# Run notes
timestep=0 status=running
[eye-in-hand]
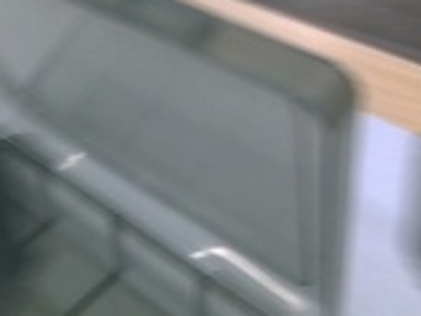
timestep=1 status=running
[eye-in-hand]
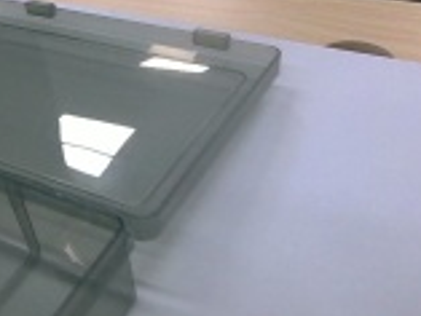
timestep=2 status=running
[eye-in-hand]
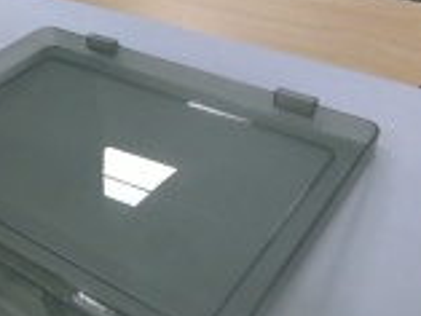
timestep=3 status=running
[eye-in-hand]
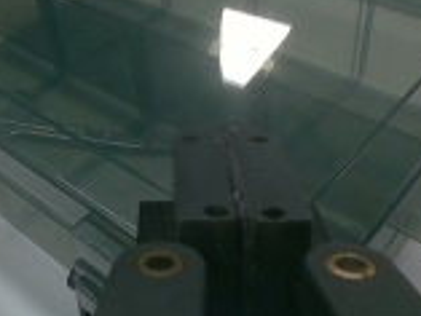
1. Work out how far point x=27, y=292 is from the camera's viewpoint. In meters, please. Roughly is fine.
0.16
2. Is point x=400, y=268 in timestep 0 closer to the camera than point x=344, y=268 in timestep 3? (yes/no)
No.
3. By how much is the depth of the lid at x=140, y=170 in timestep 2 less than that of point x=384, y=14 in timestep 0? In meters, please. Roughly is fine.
1.43
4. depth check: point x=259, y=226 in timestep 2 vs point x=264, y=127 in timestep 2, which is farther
point x=264, y=127 in timestep 2
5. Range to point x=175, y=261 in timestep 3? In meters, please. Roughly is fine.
0.07
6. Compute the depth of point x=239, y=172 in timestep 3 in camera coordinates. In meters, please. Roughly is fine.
0.09
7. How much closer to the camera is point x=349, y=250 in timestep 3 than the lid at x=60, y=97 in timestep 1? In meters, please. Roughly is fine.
0.23
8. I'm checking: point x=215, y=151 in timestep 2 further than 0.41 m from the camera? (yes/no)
No.
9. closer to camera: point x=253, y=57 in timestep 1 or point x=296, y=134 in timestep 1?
point x=296, y=134 in timestep 1
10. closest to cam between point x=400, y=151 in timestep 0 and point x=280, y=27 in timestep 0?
point x=400, y=151 in timestep 0
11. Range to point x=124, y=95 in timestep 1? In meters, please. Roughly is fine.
0.31
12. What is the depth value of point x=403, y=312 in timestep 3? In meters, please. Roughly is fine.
0.06
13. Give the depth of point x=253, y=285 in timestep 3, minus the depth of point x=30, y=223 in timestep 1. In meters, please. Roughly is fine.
-0.14
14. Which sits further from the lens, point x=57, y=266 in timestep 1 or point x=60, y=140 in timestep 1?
point x=60, y=140 in timestep 1
